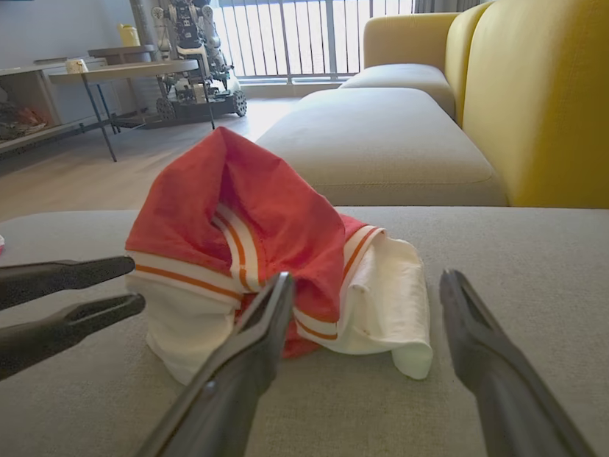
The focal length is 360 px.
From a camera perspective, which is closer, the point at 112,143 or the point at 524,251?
the point at 524,251

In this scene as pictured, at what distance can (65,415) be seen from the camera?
0.227 m

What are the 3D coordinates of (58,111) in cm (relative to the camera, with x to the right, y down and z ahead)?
(-147.5, -70.4, 244.6)

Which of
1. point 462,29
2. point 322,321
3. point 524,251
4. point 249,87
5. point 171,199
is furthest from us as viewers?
point 249,87

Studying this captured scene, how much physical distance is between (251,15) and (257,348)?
4.419 m

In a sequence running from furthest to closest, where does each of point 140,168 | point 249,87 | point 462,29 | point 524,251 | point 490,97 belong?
point 249,87 > point 140,168 > point 462,29 > point 490,97 > point 524,251

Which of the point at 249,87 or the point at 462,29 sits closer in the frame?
the point at 462,29

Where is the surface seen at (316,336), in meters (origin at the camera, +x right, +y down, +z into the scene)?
(0.007, 0.062, 0.205)

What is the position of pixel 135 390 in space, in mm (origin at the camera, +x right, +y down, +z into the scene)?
(-104, 100, 235)

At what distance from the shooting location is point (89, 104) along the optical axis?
2.659 meters

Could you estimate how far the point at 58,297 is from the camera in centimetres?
33.4

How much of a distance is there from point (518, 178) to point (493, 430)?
65.5 cm

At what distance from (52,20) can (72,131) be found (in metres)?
0.740

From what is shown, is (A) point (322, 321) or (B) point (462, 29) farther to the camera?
(B) point (462, 29)

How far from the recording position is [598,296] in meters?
0.244

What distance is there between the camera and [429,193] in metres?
0.627

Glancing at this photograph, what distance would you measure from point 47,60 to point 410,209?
306.6 centimetres

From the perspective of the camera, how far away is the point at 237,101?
123.32 inches

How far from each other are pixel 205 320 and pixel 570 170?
0.575m

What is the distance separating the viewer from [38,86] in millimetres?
2346

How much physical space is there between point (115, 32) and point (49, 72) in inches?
44.56

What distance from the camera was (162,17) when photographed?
9.194 ft

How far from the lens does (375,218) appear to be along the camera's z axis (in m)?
0.419
